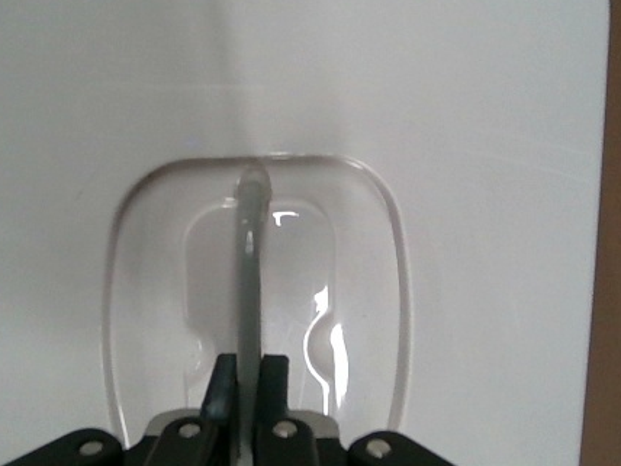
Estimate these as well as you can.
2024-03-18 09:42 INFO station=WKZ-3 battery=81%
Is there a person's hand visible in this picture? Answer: No, none visible
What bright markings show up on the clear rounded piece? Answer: Shiny white glare streaks
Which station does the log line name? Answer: WKZ-3
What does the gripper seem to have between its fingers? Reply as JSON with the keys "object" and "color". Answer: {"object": "long thin rod-like item", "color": "grey"}
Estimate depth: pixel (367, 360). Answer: ~202mm
